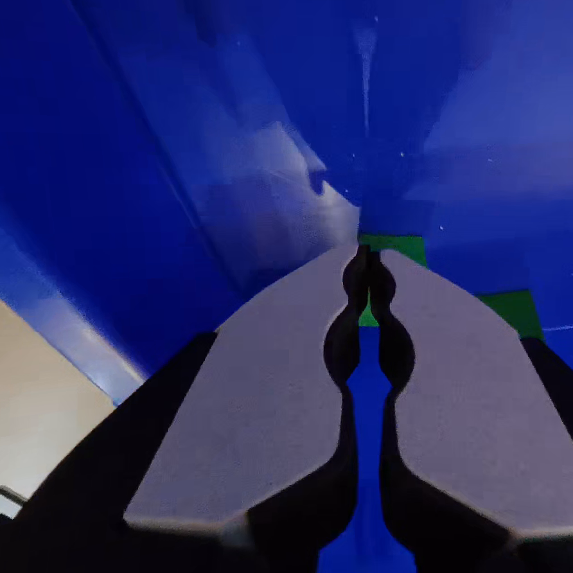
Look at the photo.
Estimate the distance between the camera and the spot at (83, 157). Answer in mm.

About 115 mm.

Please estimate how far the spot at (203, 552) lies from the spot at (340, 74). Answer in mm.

About 100 mm.

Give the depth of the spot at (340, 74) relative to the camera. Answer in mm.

About 119 mm.

